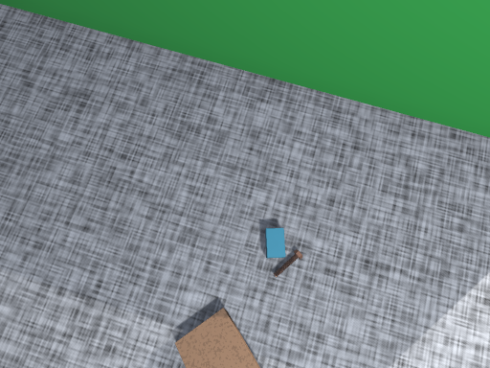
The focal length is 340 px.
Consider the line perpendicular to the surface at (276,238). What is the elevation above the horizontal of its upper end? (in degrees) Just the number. 90
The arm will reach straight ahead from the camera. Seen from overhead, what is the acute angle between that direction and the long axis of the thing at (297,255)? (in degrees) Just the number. 49
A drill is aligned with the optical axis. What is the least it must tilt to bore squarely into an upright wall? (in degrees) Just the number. 75
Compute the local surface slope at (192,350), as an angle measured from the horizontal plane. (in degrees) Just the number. 24
